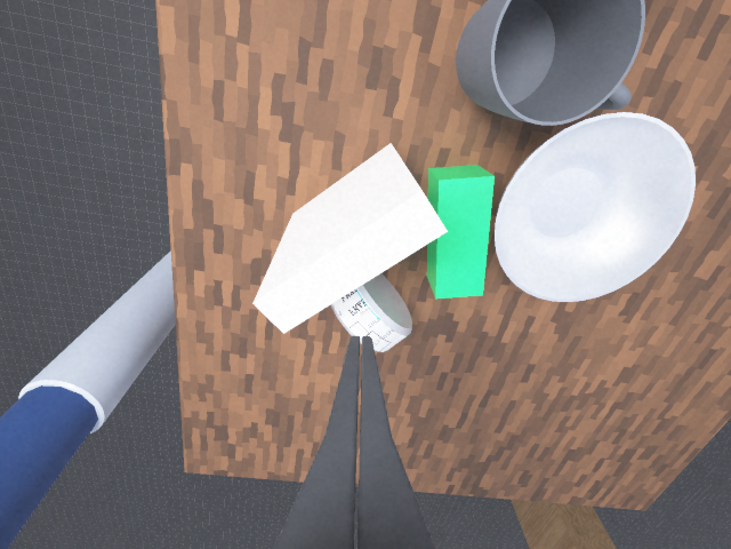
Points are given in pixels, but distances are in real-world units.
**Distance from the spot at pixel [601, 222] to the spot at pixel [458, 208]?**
around 15.8 centimetres

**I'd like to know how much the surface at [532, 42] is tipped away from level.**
around 0 deg

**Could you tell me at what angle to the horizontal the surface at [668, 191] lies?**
around 59 deg

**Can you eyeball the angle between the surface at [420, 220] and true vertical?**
around 90 deg

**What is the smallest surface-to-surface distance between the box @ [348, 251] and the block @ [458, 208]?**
around 1.9 centimetres

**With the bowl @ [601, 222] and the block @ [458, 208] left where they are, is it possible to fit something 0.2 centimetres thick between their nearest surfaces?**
yes

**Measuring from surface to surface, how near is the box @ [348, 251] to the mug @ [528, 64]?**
around 6.7 centimetres

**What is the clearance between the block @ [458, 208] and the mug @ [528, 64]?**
around 4.2 centimetres

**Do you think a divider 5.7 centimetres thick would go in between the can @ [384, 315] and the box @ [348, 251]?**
no

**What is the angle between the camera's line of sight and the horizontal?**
around 62 deg

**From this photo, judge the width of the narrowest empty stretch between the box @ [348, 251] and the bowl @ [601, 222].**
around 7.3 centimetres

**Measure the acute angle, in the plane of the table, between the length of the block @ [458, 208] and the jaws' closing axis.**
around 85 deg

